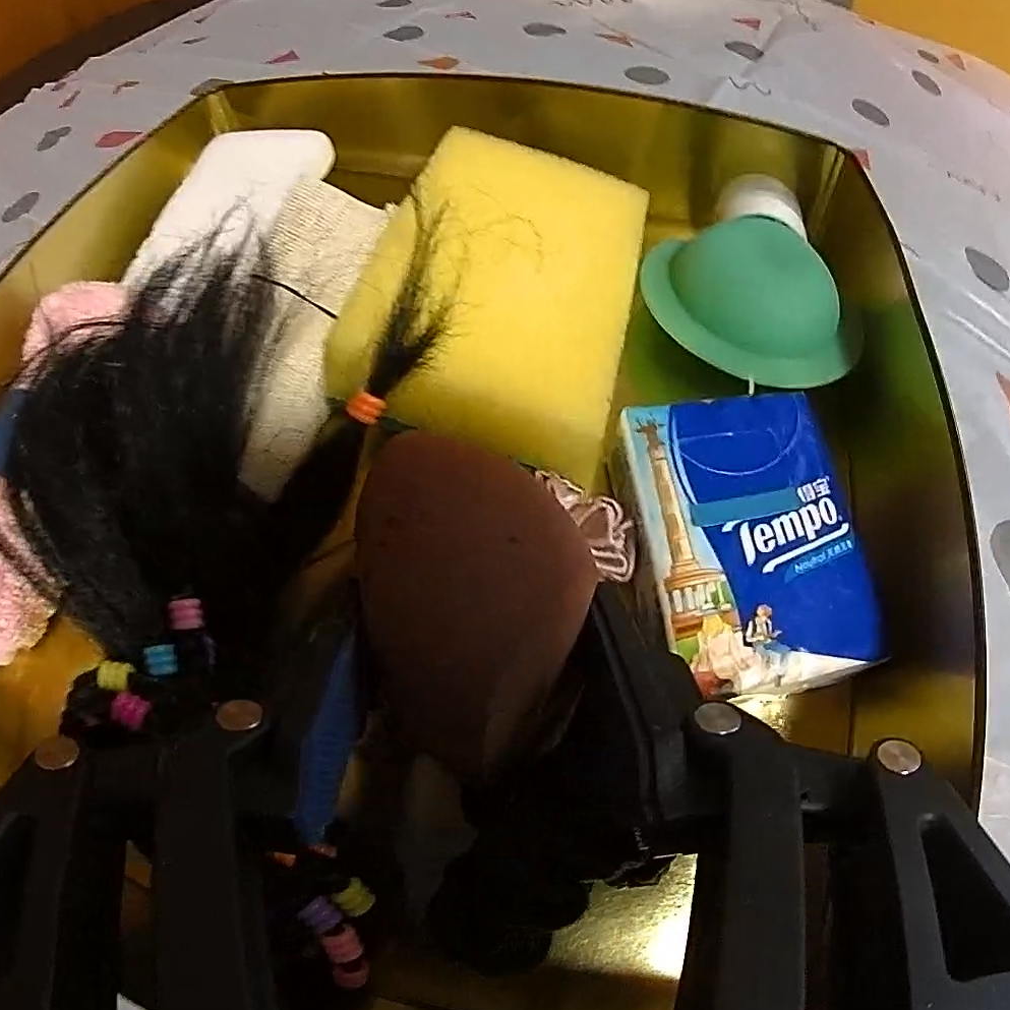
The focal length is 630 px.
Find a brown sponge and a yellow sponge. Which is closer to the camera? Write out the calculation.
Brown sponge: at (476, 569), depth ≈ 9.8 cm
Yellow sponge: at (538, 238), depth ≈ 15.9 cm
Comparison: 9.8 < 15.9
Closer: brown sponge
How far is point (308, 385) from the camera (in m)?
0.15
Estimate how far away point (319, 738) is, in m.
0.07
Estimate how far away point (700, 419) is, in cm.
14.1
